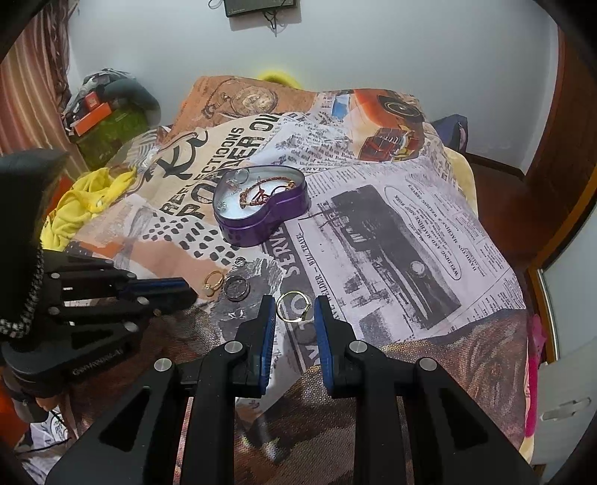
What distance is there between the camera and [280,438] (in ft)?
0.327

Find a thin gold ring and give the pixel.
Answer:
(292,306)

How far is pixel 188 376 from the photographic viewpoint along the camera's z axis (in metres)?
0.065

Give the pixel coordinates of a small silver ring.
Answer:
[227, 293]

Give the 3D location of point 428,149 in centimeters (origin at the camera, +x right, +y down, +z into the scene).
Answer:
(25.9, -18.3, 34.8)

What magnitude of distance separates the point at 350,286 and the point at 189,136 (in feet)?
1.770

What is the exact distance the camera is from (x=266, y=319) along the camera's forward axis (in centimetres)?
9.7

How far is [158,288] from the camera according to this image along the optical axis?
13.8 centimetres

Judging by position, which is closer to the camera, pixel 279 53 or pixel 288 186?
pixel 288 186

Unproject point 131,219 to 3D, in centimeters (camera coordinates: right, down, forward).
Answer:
(-18.7, -3.2, 22.3)

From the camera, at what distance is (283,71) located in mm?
1076

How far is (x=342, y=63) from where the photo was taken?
98.9 centimetres

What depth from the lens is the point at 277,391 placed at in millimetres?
124

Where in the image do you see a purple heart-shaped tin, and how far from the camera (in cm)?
(261,231), 21.1 cm

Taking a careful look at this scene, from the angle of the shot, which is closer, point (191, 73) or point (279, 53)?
point (279, 53)

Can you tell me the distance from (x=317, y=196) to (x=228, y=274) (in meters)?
0.132

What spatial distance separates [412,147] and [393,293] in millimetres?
327

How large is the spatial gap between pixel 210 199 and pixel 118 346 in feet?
0.726

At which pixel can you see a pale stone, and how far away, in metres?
(213, 281), 0.192 metres

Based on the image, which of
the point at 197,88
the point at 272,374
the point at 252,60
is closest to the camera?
the point at 272,374

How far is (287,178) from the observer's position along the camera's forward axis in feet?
0.793

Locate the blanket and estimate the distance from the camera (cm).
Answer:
[391, 231], 20.4 cm
